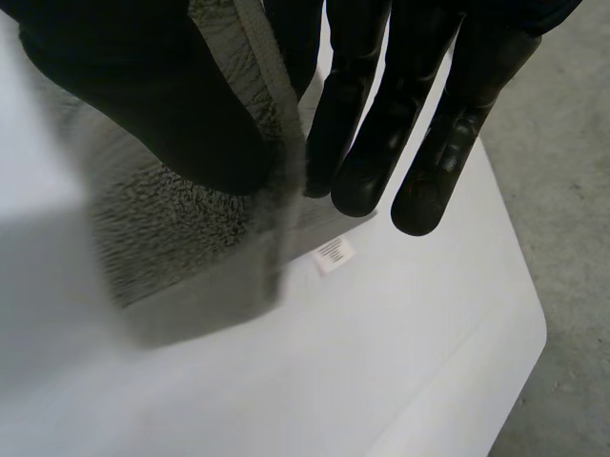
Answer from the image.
### How far is the spot at pixel [574, 142] from where the picture was taken in metres? Round it.
About 0.57 metres

### Depth to the spot at pixel [532, 323], please. Answer in metres. Round it.
About 0.62 metres

### Estimate depth: the spot at pixel [466, 168]. Answer in metres. Round it.
About 0.61 metres

### Kindly provide the distance between the spot at pixel [458, 282] and the spot at pixel [502, 295]. Answer in metres. Round it.
About 0.12 metres

### Estimate the distance from the camera to the spot at pixel [512, 231]. Answer in metres. Round it.
About 0.65 metres

